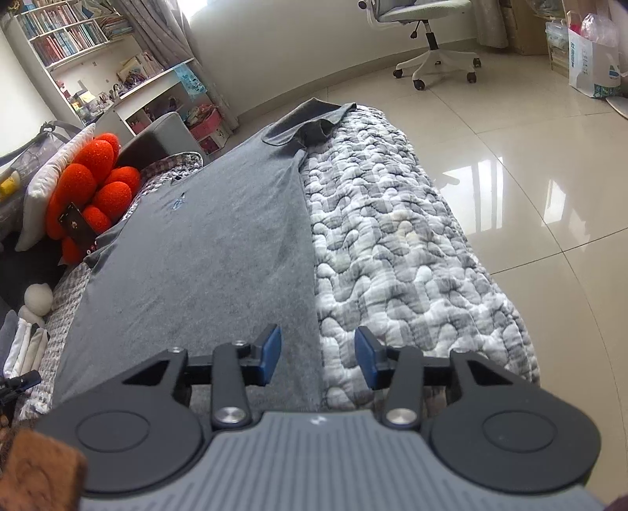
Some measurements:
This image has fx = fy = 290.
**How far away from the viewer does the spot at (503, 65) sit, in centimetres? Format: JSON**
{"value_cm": 117.8}

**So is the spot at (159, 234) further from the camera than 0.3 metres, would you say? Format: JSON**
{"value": true}

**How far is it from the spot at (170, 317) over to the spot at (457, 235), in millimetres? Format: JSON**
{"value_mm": 283}

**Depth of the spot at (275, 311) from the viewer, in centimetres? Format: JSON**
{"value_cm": 21.3}

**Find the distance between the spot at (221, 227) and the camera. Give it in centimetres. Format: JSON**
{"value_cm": 32.8}

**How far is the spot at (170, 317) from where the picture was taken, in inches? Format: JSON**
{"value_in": 10.5}

